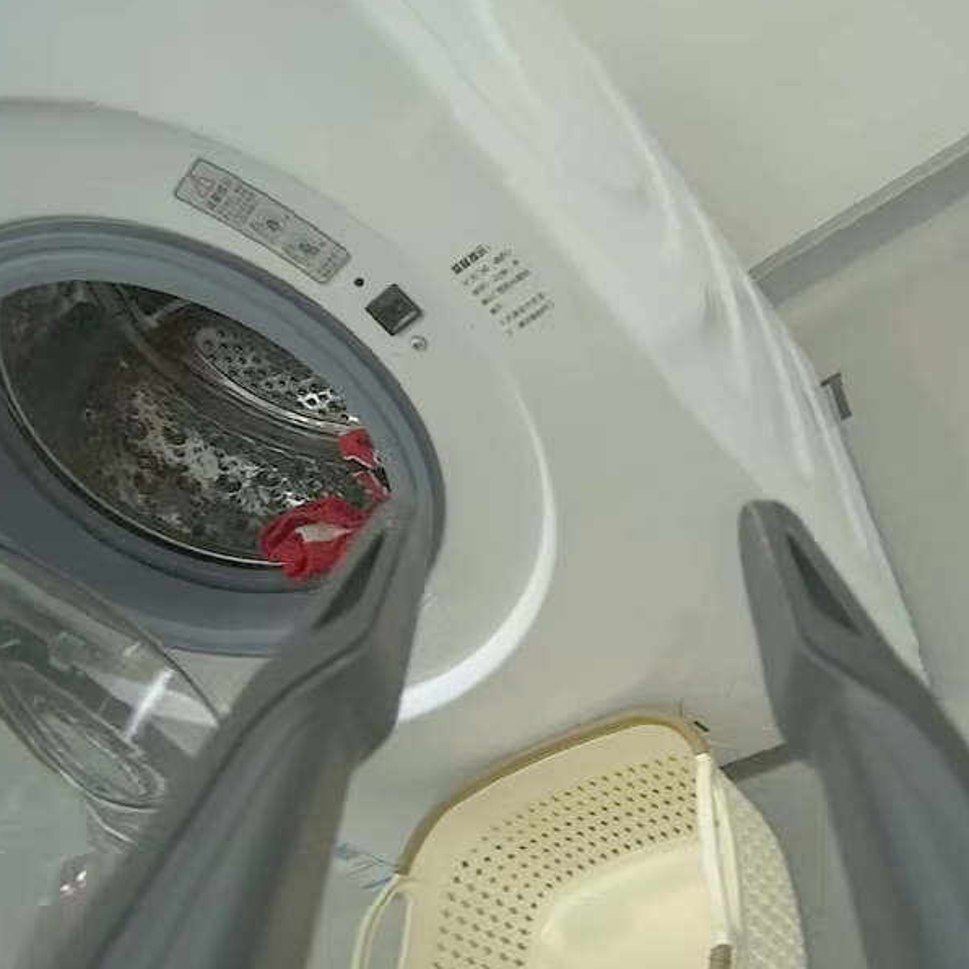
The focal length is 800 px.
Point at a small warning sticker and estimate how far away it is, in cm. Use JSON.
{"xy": [493, 273], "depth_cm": 37.0}
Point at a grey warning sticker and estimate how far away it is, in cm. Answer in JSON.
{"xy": [210, 192], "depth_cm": 35.8}
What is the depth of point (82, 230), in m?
0.366
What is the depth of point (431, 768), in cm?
62.5
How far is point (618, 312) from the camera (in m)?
0.386
